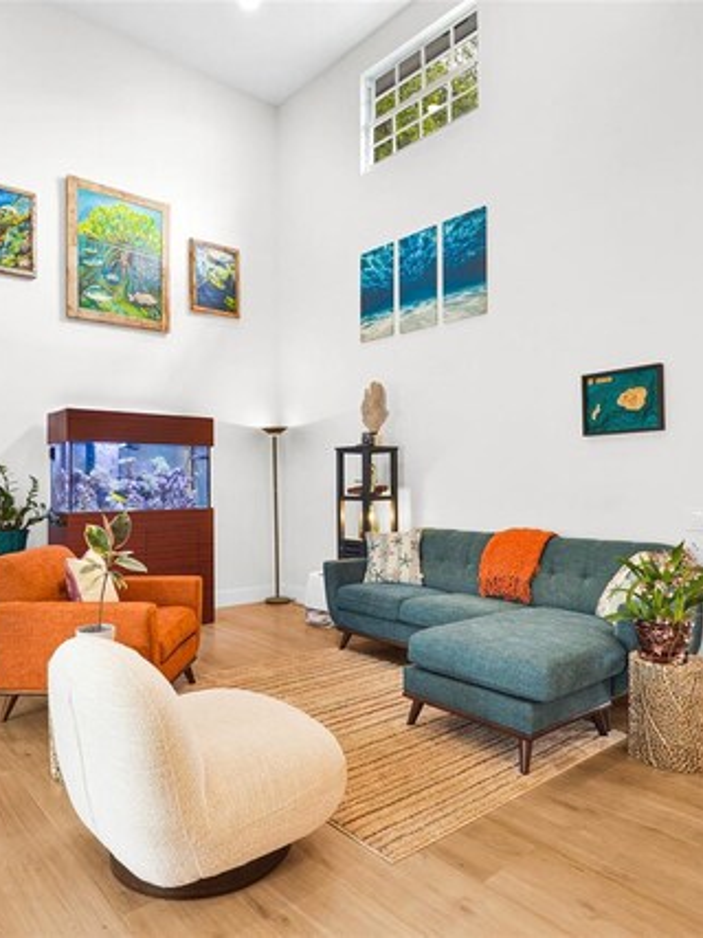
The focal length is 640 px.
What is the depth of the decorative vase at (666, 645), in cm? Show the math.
Opposite edges: (635, 635), (692, 635)
Actual size: about 25.1 cm
Size in the image = 692 - 635 = 57 px
Depth = focal length * actual size / size in the image = 640 * 25.1 / 57 = 281.8 cm
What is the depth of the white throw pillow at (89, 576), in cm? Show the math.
Opposite edges: (67, 584), (117, 584)
Actual size: about 28.6 cm
Size in the image = 117 - 67 = 50 px
Depth = focal length * actual size / size in the image = 640 * 28.6 / 50 = 366.1 cm
